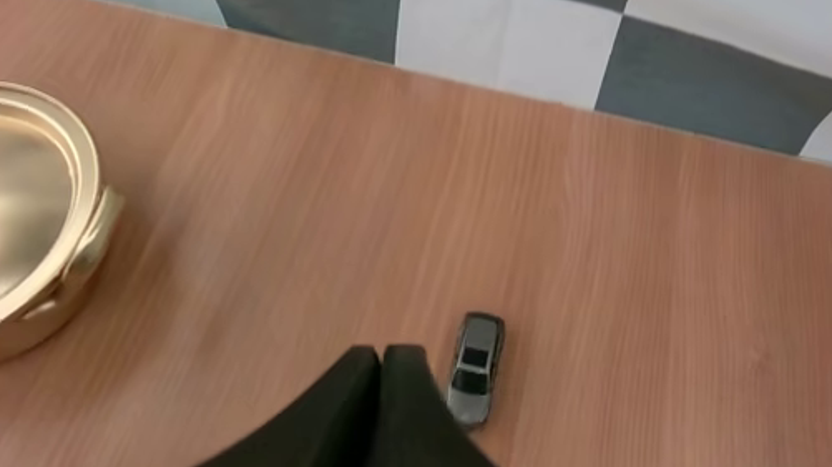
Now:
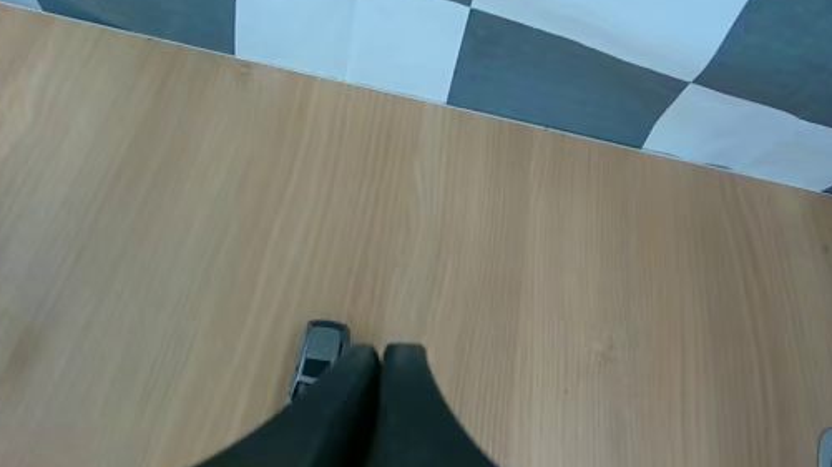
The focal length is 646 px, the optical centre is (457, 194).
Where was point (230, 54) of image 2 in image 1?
[390, 63]
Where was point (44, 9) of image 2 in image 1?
[229, 25]
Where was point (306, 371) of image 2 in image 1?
[465, 359]
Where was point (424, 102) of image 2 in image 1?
[572, 108]
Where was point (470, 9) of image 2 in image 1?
[623, 16]
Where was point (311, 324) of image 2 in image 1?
[468, 316]
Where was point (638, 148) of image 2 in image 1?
[795, 155]
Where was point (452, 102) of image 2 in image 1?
[600, 107]
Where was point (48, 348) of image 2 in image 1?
[237, 324]
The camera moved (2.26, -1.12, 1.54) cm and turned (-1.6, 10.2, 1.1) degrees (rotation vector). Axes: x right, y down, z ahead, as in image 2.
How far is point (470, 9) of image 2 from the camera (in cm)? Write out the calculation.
Match in image 1: (623, 16)
Lens distortion: small
Without the rotation = (623, 16) rotated by (1.6, -10.2, -1.1) degrees = (502, 0)
Parallax in x = 502 − 470 = 32 px
Pixels from centre = 502 − 457 = 45 px
Depth = (focal length × move right − pixels from centre × move ahead) ÷ parallax = (646 × 2.26 − 45 × 1.54) ÷ 32 = (1459.96 − 69.3) ÷ 32 = 1390.66 ÷ 32 = 43.5 cm
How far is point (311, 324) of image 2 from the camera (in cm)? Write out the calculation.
Match in image 1: (468, 316)
Lens distortion: small
Without the rotation = (468, 316) rotated by (1.6, -10.2, -1.1) degrees = (355, 300)
Parallax in x = 355 − 311 = 44 px
Pixels from centre = 355 − 457 = -102 px
Depth = (focal length × move right − pixels from centre × move ahead) ÷ parallax = (646 × 2.26 − (-102) × 1.54) ÷ 44 = (1459.96 − (-157.08)) ÷ 44 = 1617.04 ÷ 44 = 36.8 cm
